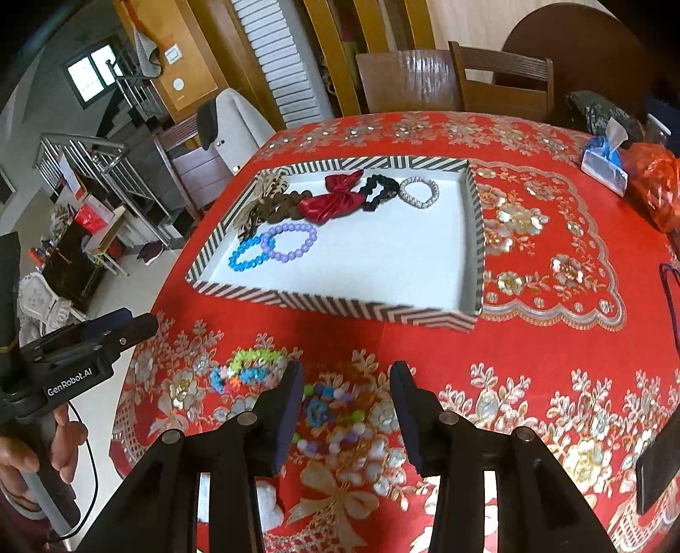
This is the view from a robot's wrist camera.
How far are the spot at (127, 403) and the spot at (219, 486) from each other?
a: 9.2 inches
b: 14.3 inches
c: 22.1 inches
b

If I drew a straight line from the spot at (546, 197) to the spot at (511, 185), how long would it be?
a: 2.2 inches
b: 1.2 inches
a

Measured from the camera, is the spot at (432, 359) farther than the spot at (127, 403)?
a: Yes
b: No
b

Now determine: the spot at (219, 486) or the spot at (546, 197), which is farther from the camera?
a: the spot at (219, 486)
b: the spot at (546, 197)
b

